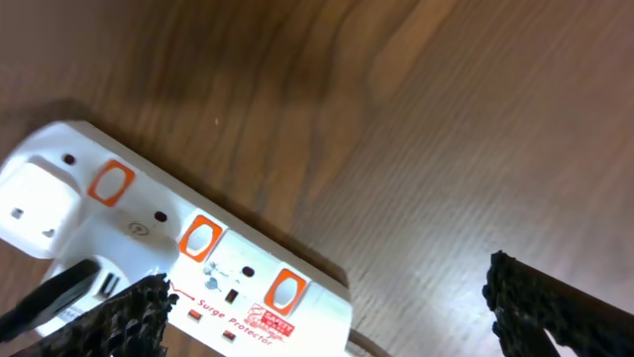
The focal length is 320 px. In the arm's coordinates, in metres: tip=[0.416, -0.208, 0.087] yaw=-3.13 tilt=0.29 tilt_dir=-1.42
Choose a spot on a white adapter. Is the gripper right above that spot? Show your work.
White adapter: pixel (36, 202)
Spot straight below the gripper: (321, 212)
Error right in the picture ~ -0.147 m
Error up in the picture ~ 0.011 m
Picture right, in the arm's axes = (cos(yaw), sin(yaw)) = (cos(-3.13), sin(-3.13)) = (-1.000, -0.012)
Picture up, in the arm's axes = (-sin(yaw), cos(yaw)) = (0.012, -1.000)
Move = error right * picture right + error up * picture up = -0.147 * (-1.000, -0.012) + 0.011 * (0.012, -1.000) = (0.147, -0.009) m
New position = tip + move = (0.416, -0.208) + (0.147, -0.009) = (0.563, -0.217) m
Distance to move = sqrt(0.147**2 + (-0.009)**2) = 0.147 m
Lined up (within 0.02 m)? 0.147 >= 0.02, so no
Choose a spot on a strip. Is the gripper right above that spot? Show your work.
Strip: pixel (214, 252)
Spot straight below the gripper: (321, 212)
Error right in the picture ~ -0.057 m
Error up in the picture ~ -0.017 m
Picture right, in the arm's axes = (cos(yaw), sin(yaw)) = (cos(-3.13), sin(-3.13)) = (-1.000, -0.012)
Picture up, in the arm's axes = (-sin(yaw), cos(yaw)) = (0.012, -1.000)
Move = error right * picture right + error up * picture up = -0.057 * (-1.000, -0.012) + (-0.017) * (0.012, -1.000) = (0.057, 0.018) m
New position = tip + move = (0.416, -0.208) + (0.057, 0.018) = (0.473, -0.190) m
Distance to move = sqrt(0.057**2 + 0.018**2) = 0.060 m
Lined up (within 0.02 m)? 0.060 >= 0.02, so no
